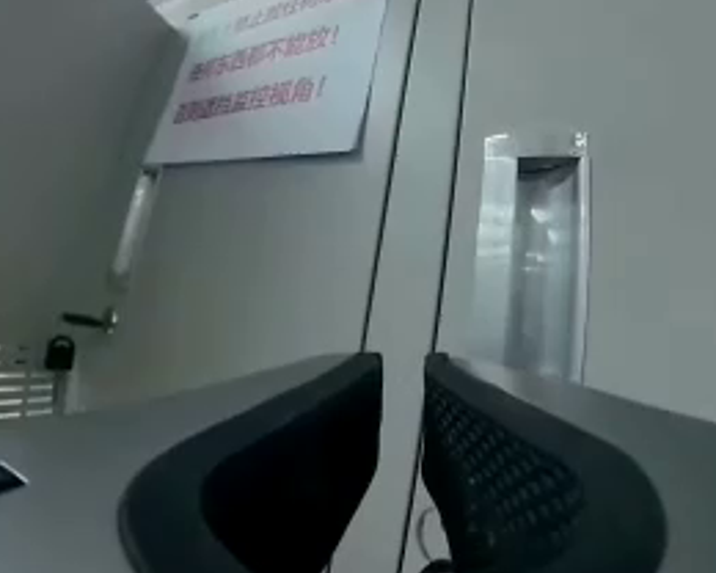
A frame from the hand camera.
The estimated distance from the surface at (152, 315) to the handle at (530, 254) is 9.3 inches.
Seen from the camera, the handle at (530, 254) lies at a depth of 5.7 inches.
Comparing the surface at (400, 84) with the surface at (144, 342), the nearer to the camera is the surface at (400, 84).
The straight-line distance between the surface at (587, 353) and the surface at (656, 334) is 0.9 inches.
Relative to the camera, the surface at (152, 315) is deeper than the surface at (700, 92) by 6.4 inches.
